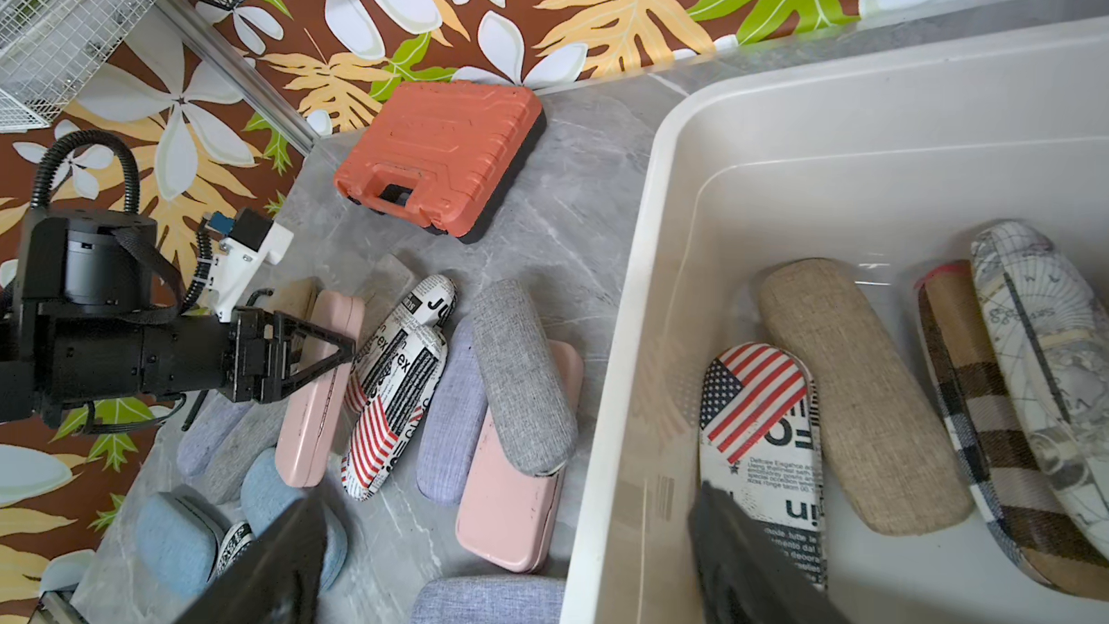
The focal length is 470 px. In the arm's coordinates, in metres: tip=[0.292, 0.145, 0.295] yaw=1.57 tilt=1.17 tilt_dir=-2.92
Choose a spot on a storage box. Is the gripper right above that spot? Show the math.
Storage box: pixel (660, 188)
Going straight down, the gripper lands at: (675, 593)
Gap right in the picture ≈ 0.044 m, ignoring height (the point only appears left of the landing spot because of the viewpoint)
Gap up in the picture ≈ 0.163 m
Picture right, in the arm's axes = (cos(yaw), sin(yaw)) = (cos(1.57), sin(1.57)) = (0.001, 1.000)
Picture up, in the arm's axes = (-sin(yaw), cos(yaw)) = (-1.000, 0.001)
Move = gap right × picture right + gap up × picture up = 0.044 × (0.001, 1.000) + 0.163 × (-1.000, 0.001) = (-0.163, 0.044) m
Goal = tip + move = (0.292, 0.145) + (-0.163, 0.044) = (0.129, 0.189) m
Length of the move = √((-0.163)² + 0.044²) = 0.169 m
Lined up (within 0.02 m)? 0.169 ≥ 0.02, so no
